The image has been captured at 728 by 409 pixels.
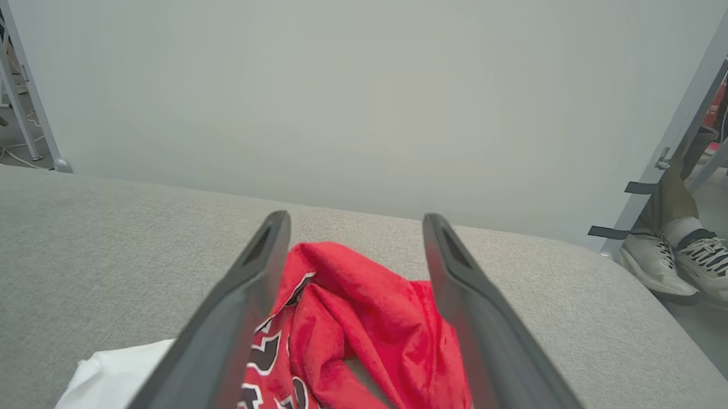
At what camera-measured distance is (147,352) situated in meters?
0.227

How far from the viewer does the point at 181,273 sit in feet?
0.974

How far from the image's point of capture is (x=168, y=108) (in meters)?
0.610

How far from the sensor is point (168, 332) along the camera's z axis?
245mm

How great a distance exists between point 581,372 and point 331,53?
49.3cm

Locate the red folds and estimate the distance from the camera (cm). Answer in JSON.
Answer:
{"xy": [373, 329], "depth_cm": 24.2}

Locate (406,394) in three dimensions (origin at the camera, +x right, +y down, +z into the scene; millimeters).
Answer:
(27, 119, 215)

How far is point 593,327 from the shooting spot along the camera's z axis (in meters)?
0.312

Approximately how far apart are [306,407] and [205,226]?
0.257 meters

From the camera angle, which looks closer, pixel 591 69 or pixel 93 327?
pixel 93 327

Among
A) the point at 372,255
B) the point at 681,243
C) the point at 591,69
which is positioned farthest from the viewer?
the point at 681,243

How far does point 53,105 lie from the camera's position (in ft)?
2.139

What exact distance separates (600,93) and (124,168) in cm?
90.2

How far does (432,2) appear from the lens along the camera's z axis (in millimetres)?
461

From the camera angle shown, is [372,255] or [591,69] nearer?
[372,255]

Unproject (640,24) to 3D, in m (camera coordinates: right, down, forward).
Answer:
(0.367, -0.239, 0.442)

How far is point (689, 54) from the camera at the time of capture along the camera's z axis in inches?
17.79

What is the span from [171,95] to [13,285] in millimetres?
437
